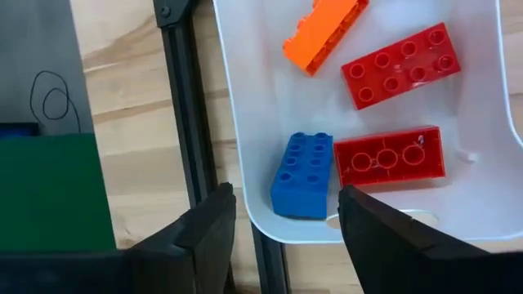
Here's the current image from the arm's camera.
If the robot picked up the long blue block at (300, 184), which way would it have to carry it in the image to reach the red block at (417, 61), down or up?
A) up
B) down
A)
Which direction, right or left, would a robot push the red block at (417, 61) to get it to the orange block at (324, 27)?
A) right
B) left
B)
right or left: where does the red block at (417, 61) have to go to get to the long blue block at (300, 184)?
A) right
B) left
B)
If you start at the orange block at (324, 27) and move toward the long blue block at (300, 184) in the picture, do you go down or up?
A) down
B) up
A)
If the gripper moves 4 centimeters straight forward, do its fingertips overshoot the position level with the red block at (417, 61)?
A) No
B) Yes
A)
